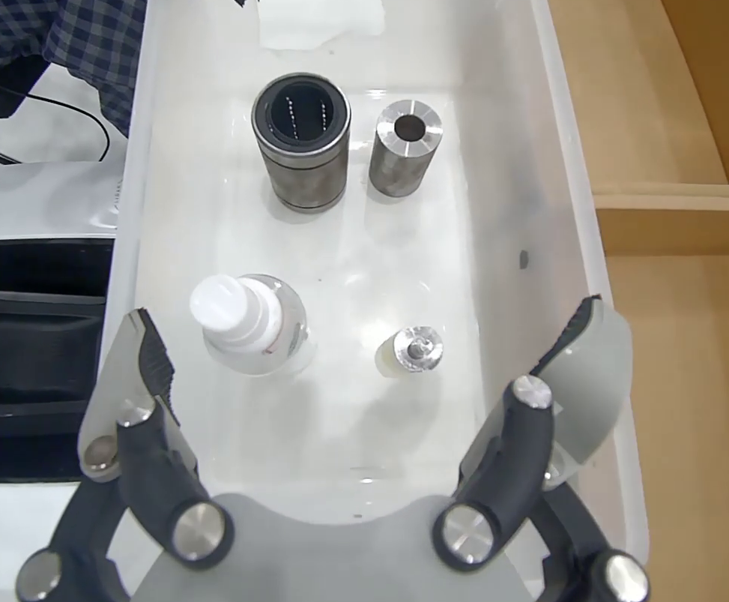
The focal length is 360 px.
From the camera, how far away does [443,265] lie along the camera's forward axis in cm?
24.5

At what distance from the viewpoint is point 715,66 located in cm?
26.5

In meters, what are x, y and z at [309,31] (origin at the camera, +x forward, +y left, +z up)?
(0.212, 0.035, 0.168)

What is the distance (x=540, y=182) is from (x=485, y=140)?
7.8 cm

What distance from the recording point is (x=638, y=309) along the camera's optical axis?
243 mm

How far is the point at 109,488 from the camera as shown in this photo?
78 millimetres

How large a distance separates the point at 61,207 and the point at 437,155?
0.52 metres

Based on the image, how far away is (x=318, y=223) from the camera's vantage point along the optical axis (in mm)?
243

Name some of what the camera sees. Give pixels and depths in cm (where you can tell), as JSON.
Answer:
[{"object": "steel bushing", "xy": [407, 148], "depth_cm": 20.0}, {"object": "black-bored bearing sleeve", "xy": [300, 144], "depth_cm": 17.6}, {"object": "white-capped clear bottle", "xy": [240, 326]}, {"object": "small metal stud", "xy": [411, 350], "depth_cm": 18.4}]

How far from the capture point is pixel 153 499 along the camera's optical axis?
67mm

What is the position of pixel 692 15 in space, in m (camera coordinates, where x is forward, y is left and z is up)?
(0.276, -0.282, 0.243)

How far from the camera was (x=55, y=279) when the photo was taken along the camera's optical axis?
53.7 cm

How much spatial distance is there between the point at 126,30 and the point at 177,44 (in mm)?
269

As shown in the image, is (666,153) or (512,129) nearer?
(512,129)

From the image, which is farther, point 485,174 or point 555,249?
point 485,174

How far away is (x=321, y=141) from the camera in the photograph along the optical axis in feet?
0.58

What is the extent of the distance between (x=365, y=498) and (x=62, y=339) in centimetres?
54.8

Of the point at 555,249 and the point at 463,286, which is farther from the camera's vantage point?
the point at 463,286
